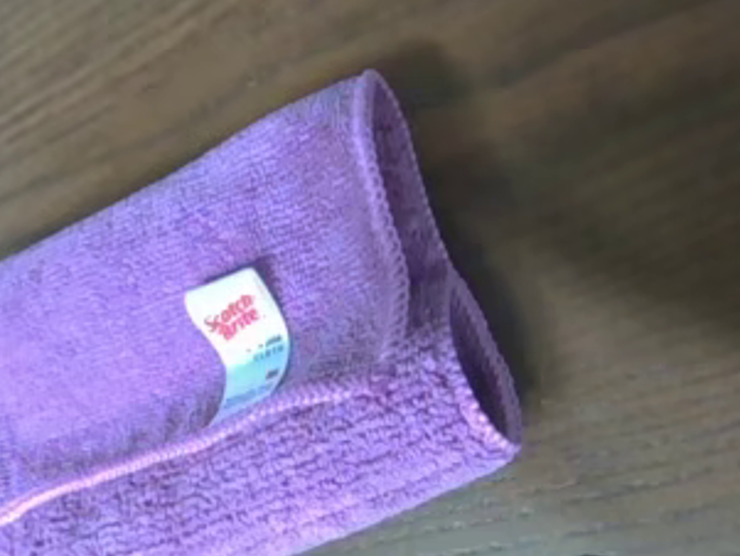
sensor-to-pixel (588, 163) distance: 18.7 centimetres
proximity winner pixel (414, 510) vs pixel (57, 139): pixel (414, 510)
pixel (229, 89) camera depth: 22.9 centimetres
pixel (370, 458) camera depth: 16.7 centimetres
